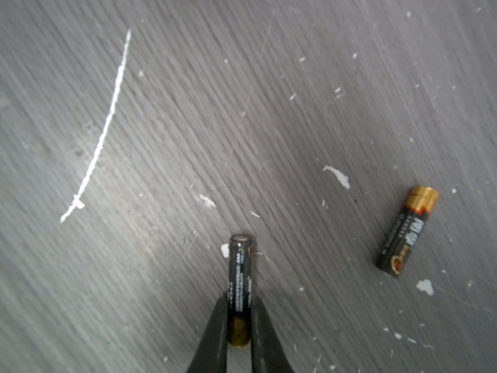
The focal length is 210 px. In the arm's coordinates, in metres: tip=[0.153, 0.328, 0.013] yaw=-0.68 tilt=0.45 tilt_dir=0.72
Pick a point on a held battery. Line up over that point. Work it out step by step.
Held battery: at (239, 274)
Where the gripper would land: (236, 301)
Error right in the picture ≈ 0.001 m
Error up in the picture ≈ 0.015 m
Picture right, in the arm's axes = (cos(yaw), sin(yaw)) = (cos(-0.68), sin(-0.68)) = (0.778, -0.629)
Picture up, in the arm's axes = (-sin(yaw), cos(yaw)) = (0.629, 0.778)
Move = error right * picture right + error up * picture up = 0.001 * (0.778, -0.629) + 0.015 * (0.629, 0.778) = (0.010, 0.011) m
New position = tip + move = (0.153, 0.328) + (0.010, 0.011) = (0.163, 0.339) m
Distance to move = sqrt(0.010^2 + 0.011^2) = 0.015 m
Lined up already (within 0.02 m)? 0.015 < 0.02, so yes
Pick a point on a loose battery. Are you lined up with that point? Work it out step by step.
Loose battery: at (407, 230)
Where the gripper would land: (236, 301)
Error right in the picture ≈ 0.080 m
Error up in the picture ≈ 0.031 m
Picture right, in the arm's axes = (cos(yaw), sin(yaw)) = (cos(-0.68), sin(-0.68)) = (0.778, -0.629)
Picture up, in the arm's axes = (-sin(yaw), cos(yaw)) = (0.629, 0.778)
Move = error right * picture right + error up * picture up = 0.080 * (0.778, -0.629) + 0.031 * (0.629, 0.778) = (0.082, -0.026) m
New position = tip + move = (0.153, 0.328) + (0.082, -0.026) = (0.235, 0.302) m
Distance to move = sqrt(0.082^2 + (-0.026)^2) = 0.086 m
Lined up (within 0.02 m)? 0.086 >= 0.02, so no
